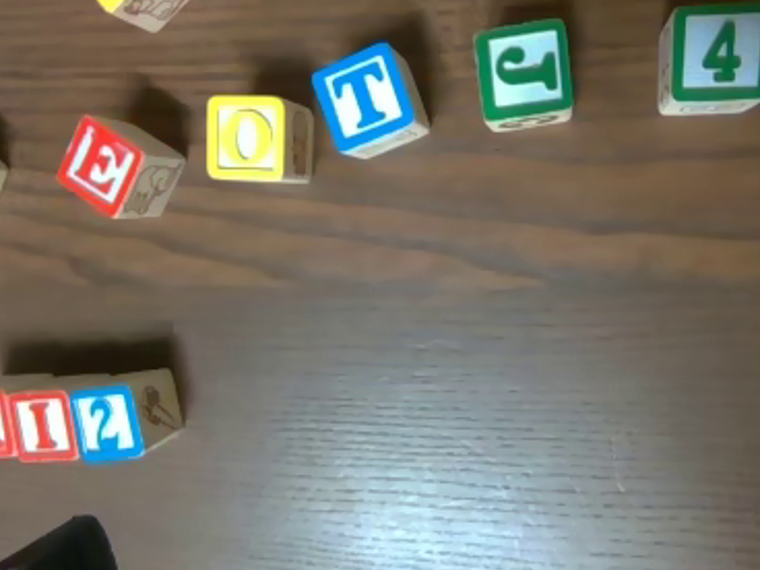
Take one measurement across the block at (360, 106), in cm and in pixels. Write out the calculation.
True size ≈ 3.3 cm
Opposite edges: (327, 120), (413, 85)
Size in pixels = √((413 − 327)² + (120 − 85)²) = 93 px
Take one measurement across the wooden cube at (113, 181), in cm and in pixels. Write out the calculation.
True size ≈ 3.4 cm
Opposite edges: (99, 210), (139, 130)
Size in pixels = √((139 − 99)² + (210 − 130)²) = 89 px
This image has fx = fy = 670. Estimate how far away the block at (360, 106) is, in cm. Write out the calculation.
Depth = focal length × true size ÷ size in pixels = 670 × 3.3 ÷ 93 = 23.8 cm
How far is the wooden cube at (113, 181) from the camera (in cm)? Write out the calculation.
Depth = focal length × true size ÷ size in pixels = 670 × 3.4 ÷ 89 = 25.6 cm
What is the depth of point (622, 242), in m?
0.25
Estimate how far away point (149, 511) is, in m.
0.31
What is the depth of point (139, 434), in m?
0.27
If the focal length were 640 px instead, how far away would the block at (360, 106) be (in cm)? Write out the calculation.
Depth = focal length × true size ÷ size in pixels = 640 × 3.3 ÷ 93 = 22.7 cm
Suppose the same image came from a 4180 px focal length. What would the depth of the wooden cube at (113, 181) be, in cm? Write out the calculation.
Depth = focal length × true size ÷ size in pixels = 4180 × 3.4 ÷ 89 = 159.7 cm
